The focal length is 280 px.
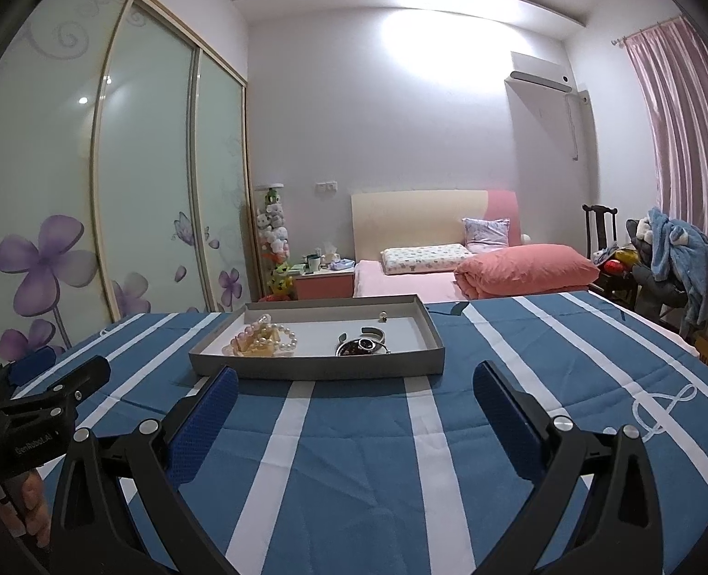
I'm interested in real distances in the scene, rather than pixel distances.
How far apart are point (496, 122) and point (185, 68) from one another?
2.550 meters

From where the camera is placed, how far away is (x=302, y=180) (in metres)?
2.274

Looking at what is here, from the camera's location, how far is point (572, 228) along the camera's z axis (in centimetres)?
222.8

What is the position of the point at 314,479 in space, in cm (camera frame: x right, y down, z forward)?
(-3.2, 15.1, 18.5)

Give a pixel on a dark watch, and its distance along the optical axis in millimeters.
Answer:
(364,346), 372 millimeters

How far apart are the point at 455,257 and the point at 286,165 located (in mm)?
1583

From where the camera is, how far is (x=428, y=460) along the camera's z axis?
0.633 feet

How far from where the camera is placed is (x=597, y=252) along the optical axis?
1736 millimetres

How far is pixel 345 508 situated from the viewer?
15.6 cm

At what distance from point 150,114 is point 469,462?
172.0 centimetres

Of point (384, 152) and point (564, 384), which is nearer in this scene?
point (564, 384)

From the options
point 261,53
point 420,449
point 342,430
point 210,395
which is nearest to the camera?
point 210,395

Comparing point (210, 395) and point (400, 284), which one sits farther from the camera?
point (400, 284)

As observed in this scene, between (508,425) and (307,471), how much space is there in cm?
18.0

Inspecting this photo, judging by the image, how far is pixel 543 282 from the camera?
1.096 metres

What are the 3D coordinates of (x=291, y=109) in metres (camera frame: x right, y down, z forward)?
(-0.555, -1.563, 2.109)

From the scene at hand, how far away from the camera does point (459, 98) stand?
200.9 centimetres

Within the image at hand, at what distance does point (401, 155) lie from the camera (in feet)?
7.174
